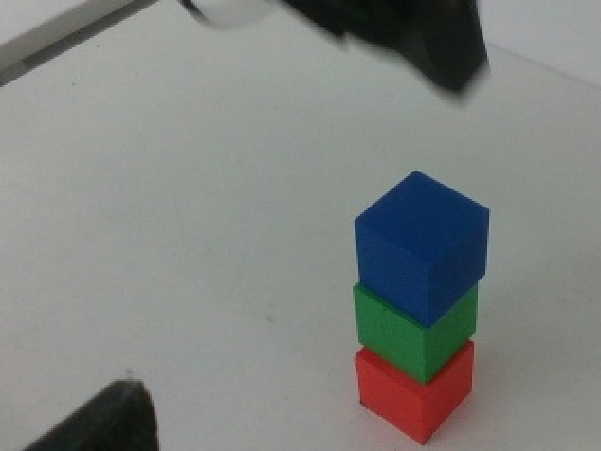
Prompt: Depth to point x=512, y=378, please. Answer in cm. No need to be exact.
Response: 53 centimeters

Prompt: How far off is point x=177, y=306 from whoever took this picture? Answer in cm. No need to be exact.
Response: 60 centimeters

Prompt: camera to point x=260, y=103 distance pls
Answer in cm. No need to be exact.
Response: 73 centimeters

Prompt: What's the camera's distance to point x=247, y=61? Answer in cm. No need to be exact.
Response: 77 centimeters

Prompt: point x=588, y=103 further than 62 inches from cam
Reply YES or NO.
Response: NO

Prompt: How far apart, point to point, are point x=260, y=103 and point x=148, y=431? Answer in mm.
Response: 631 millimeters

